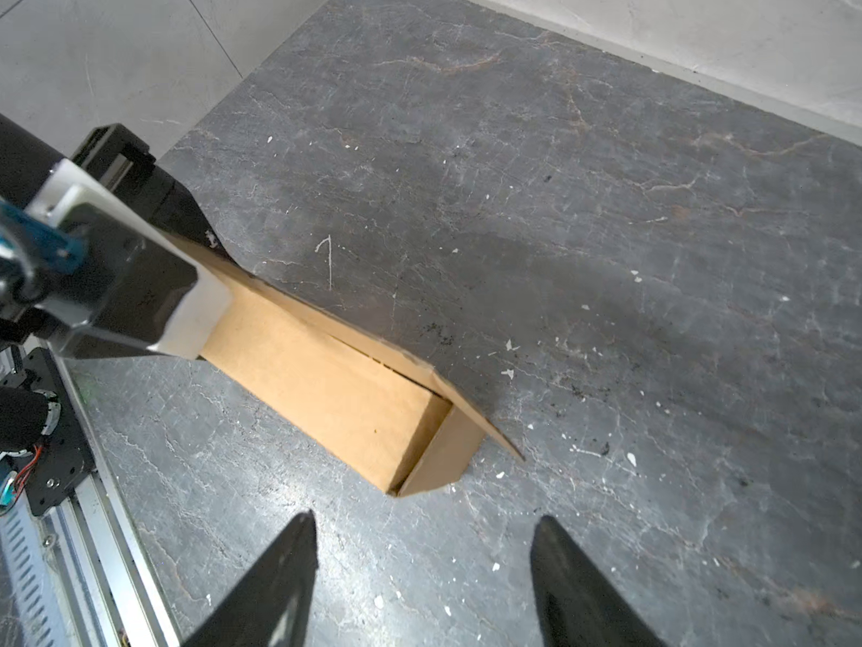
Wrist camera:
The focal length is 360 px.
Input: What is the current distance between the fingertips and the cardboard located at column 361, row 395, in mm? A rough figure will do. Number only.
Output: 79
